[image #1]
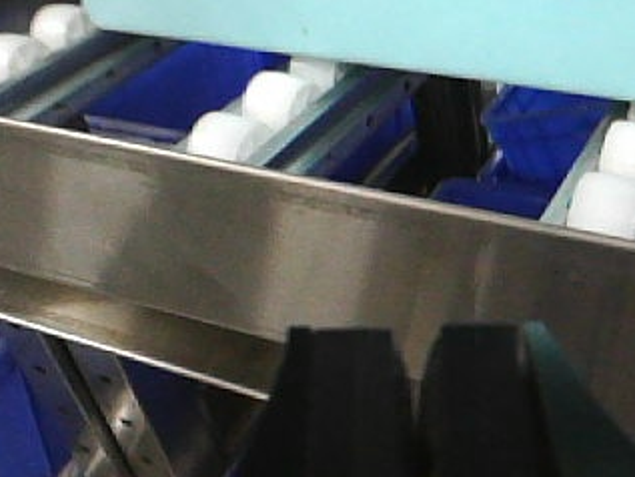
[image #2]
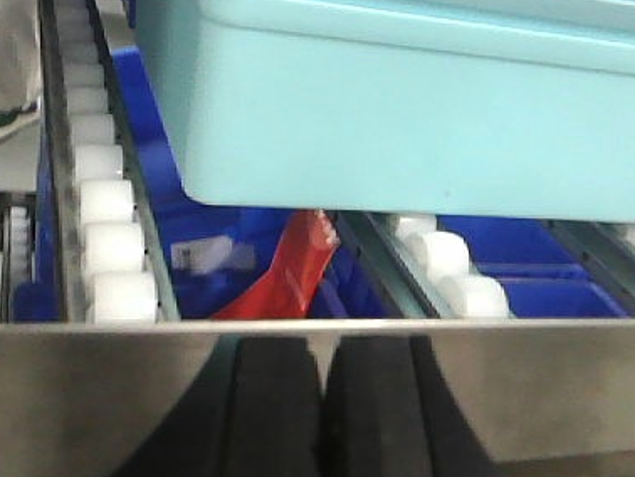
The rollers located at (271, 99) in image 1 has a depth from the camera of 15.6 in.
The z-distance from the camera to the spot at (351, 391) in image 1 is 4.0 in.
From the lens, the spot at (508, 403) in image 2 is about 13.6 in away.
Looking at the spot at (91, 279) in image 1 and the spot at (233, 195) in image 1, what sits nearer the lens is the spot at (233, 195) in image 1.
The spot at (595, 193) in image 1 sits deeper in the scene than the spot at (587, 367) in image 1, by 1.7 in.
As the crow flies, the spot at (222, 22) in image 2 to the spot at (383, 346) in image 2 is 9.8 in.
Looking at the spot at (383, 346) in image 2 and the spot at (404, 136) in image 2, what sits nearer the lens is the spot at (383, 346) in image 2.
